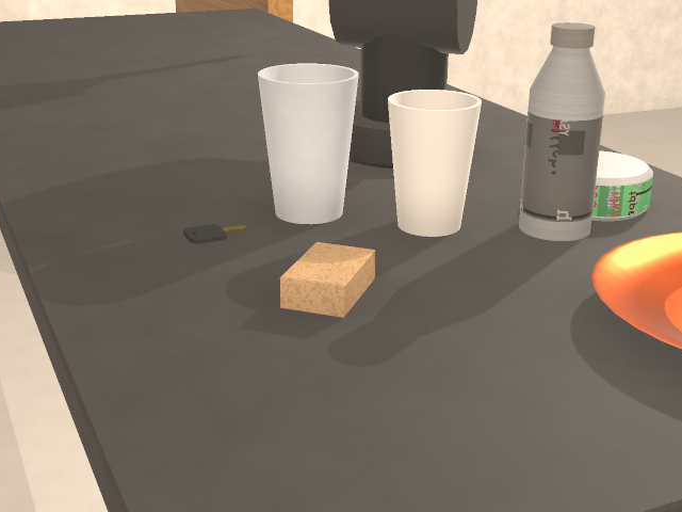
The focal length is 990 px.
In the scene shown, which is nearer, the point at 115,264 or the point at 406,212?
the point at 115,264

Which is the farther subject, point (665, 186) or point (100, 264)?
point (665, 186)

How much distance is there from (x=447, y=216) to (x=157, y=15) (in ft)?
3.720

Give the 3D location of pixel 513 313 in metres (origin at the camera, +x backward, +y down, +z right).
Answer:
(-0.610, 0.035, 0.107)

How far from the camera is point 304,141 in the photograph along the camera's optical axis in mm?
722

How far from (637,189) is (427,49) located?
23.5 cm

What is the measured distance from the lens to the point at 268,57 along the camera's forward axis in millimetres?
1374

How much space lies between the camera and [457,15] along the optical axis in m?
0.841

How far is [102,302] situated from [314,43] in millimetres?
932

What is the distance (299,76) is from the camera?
30.34 inches

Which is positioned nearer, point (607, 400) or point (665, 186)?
point (607, 400)

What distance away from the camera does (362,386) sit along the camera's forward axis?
0.524m

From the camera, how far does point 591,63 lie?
27.24 inches

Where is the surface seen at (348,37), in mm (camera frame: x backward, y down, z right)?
(-890, -196, 7)

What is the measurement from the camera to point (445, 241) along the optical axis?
2.370 feet

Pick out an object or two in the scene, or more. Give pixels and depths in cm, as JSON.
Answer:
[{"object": "cup", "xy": [432, 157], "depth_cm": 70.2}, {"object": "box", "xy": [327, 280], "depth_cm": 60.1}, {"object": "bottle", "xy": [563, 139], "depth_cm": 69.6}, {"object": "key", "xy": [210, 233], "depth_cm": 72.6}]

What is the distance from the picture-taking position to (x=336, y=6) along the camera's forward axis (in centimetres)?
86.7

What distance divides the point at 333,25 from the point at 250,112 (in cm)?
22.4
